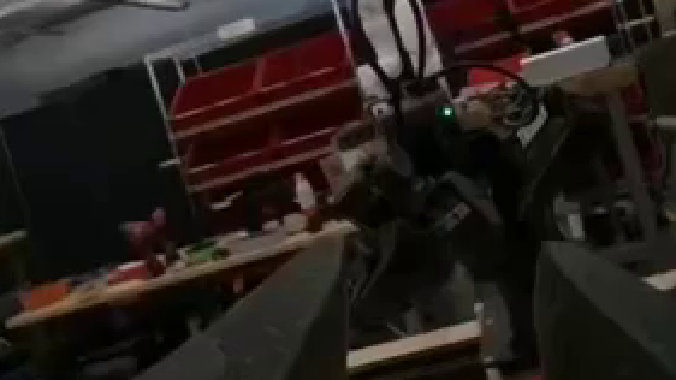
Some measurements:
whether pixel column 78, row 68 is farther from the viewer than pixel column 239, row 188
Yes.
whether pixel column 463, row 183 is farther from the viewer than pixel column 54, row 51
No.
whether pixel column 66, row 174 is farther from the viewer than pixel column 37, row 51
No.
